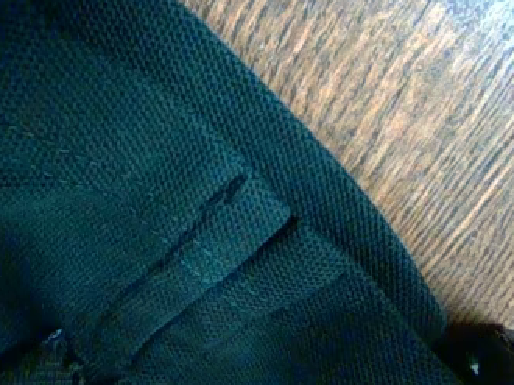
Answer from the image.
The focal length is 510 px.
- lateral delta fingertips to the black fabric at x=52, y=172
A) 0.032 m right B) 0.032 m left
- B
